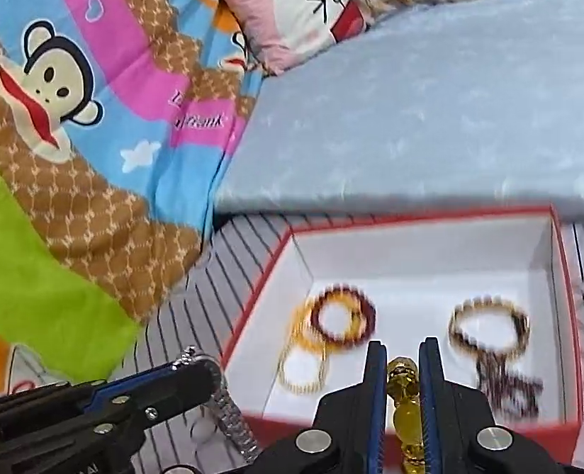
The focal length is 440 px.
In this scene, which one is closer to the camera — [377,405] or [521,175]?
[377,405]

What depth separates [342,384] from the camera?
0.317 metres

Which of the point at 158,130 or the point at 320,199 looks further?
the point at 158,130

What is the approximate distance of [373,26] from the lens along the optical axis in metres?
1.020

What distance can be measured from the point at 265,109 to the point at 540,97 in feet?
1.519

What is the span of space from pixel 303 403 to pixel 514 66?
57.7 centimetres

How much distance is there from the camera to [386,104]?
0.603 metres

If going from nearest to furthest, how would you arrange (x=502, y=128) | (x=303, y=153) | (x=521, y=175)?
1. (x=521, y=175)
2. (x=502, y=128)
3. (x=303, y=153)

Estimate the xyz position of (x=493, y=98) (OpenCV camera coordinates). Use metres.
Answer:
(0.258, -0.187, 0.516)

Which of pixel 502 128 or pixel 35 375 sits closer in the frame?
pixel 35 375

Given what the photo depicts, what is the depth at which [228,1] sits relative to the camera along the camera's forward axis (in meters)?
0.905

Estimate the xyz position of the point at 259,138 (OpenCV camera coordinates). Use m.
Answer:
(-0.053, -0.149, 0.664)

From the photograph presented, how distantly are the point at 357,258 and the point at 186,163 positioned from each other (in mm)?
340

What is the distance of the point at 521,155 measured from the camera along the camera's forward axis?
39.8 centimetres

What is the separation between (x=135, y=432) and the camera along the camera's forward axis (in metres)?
0.132

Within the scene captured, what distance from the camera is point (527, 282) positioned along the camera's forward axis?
31.8cm

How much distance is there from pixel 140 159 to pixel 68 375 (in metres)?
0.321

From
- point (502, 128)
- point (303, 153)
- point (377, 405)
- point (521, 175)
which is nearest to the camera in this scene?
point (377, 405)

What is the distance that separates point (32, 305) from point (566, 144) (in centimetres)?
58.2

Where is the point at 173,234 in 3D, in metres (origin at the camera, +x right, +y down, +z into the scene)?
(-0.157, -0.003, 0.566)

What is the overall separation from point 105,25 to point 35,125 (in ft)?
0.761

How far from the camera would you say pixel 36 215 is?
0.455 metres

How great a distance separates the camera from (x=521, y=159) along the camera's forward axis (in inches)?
15.47
